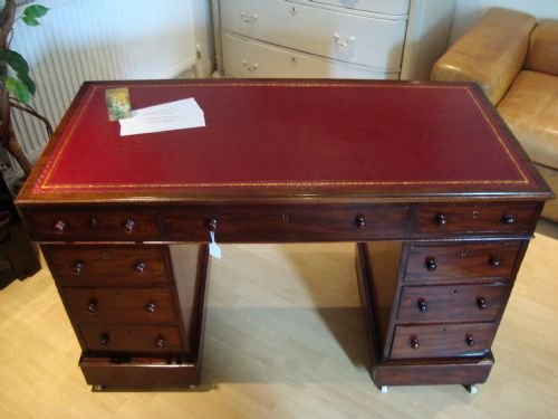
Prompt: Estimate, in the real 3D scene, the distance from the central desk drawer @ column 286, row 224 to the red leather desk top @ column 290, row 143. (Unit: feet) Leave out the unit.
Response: 0.7

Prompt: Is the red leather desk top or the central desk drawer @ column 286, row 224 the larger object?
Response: red leather desk top

